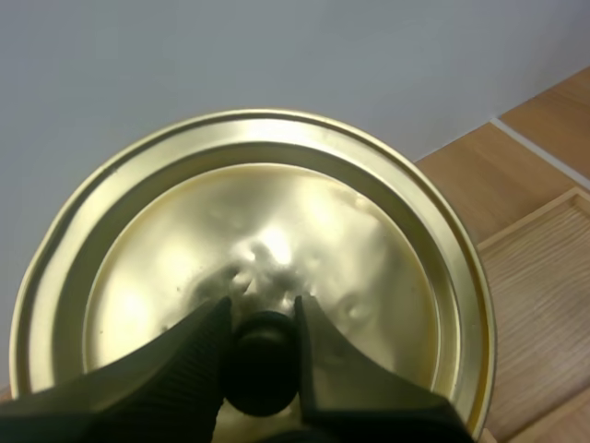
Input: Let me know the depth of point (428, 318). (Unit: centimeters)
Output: About 14.2 cm from the camera.
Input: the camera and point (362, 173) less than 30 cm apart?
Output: Yes
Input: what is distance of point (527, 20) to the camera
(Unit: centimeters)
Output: The depth is 40.1 cm.
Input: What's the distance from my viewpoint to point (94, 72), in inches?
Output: 9.2 in or so.
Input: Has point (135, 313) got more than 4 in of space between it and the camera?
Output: Yes
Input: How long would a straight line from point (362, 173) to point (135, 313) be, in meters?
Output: My estimate is 0.104 m.
